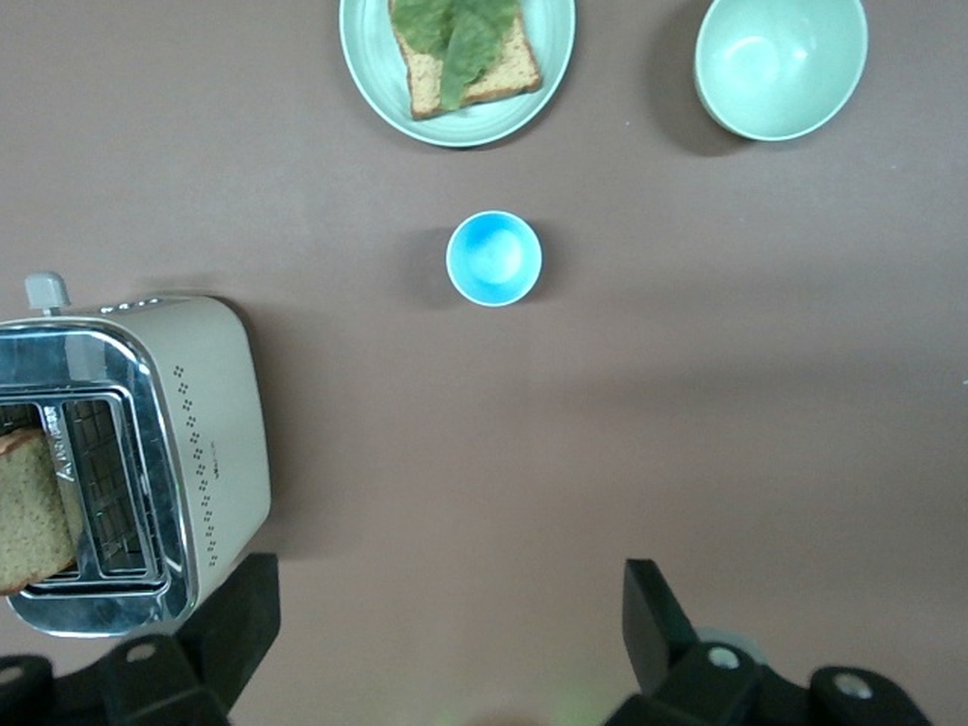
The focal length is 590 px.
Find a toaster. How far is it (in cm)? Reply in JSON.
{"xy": [139, 389], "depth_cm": 41.0}
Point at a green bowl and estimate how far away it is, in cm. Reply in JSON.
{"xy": [778, 61], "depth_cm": 50.5}
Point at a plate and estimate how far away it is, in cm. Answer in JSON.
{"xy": [378, 68], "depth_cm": 51.4}
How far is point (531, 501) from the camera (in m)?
0.615
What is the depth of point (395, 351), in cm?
58.2
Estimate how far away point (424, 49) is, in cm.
49.4
